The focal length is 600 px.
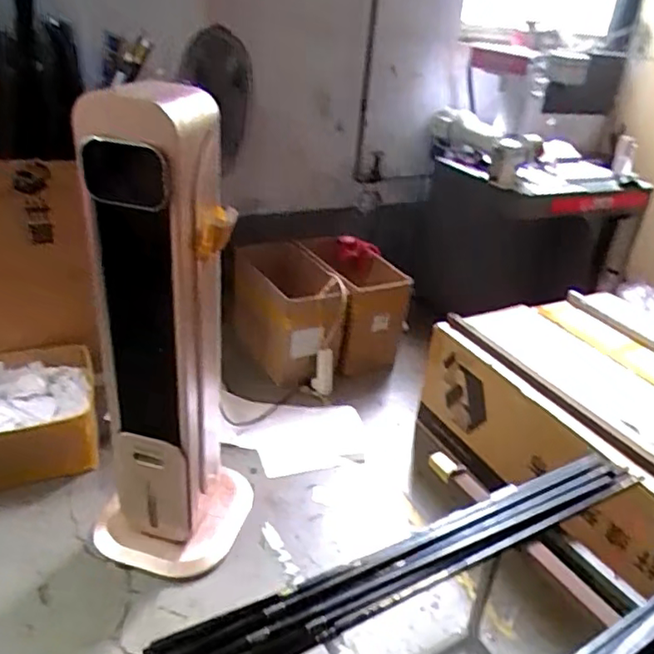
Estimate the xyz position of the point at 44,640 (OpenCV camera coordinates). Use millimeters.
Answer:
(-630, 698, 1328)

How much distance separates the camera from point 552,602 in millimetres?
1462

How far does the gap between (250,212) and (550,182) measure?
129.4 cm

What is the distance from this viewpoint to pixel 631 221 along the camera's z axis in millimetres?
2308

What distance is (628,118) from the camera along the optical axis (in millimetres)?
2489

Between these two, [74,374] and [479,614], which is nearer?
[479,614]

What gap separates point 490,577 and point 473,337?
27.18 inches

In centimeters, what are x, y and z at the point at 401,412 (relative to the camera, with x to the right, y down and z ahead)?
(26.3, 30.2, 210.7)

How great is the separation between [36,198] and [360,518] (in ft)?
4.45

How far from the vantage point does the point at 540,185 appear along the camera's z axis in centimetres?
221.1

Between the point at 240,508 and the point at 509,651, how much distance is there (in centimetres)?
76.0

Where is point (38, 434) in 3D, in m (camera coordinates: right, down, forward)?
(-0.829, 0.310, 1.712)

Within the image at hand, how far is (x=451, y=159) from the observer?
2472 mm

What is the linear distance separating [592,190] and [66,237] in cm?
188.5

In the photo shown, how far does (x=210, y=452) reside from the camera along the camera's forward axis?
184.1 cm

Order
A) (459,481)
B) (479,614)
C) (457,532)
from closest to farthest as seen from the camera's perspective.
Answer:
(457,532) → (459,481) → (479,614)

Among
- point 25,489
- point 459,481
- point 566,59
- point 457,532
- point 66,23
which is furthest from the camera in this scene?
point 566,59

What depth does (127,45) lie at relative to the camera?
5.799 ft

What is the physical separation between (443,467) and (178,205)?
74.1 cm

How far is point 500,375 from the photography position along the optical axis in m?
1.74

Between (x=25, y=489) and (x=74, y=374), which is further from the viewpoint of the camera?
(x=74, y=374)

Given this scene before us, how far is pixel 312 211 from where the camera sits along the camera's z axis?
2.63 metres

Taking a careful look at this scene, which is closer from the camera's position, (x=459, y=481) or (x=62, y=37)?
(x=459, y=481)
